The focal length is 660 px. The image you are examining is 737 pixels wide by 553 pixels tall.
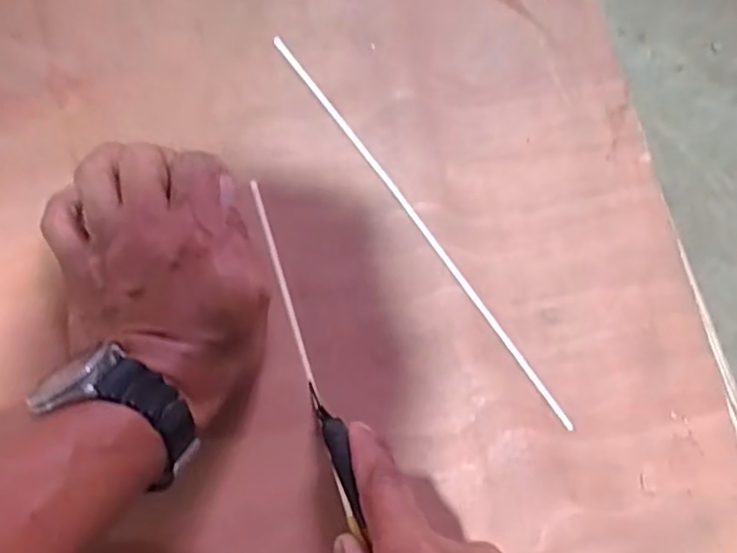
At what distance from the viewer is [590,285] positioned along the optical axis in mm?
386

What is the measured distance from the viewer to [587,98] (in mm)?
403

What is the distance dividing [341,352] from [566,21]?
0.812 feet

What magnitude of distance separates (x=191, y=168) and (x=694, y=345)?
30.3 cm

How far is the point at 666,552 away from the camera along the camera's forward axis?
1.216 ft

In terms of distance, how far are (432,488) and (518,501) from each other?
1.92 inches

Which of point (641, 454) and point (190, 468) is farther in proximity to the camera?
point (641, 454)

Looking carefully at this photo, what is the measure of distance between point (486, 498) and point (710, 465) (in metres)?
0.13

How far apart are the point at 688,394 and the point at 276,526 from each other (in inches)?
9.70

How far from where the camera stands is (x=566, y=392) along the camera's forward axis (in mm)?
378

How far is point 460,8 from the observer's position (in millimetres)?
401

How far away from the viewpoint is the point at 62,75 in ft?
1.25

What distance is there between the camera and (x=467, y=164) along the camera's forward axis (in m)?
0.39

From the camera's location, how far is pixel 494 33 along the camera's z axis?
15.76 inches

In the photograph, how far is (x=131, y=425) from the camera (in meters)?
0.27

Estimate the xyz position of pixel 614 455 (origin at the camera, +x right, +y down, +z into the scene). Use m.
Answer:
(0.141, 0.103, 0.376)

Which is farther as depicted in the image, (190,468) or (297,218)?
(297,218)

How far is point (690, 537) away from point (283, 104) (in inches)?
13.49

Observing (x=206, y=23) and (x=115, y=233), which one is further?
(x=206, y=23)

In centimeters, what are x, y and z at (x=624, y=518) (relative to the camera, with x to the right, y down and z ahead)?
(14.5, 13.7, 37.1)

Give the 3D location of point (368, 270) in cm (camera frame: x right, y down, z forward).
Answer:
(0.0, -0.3, 37.7)
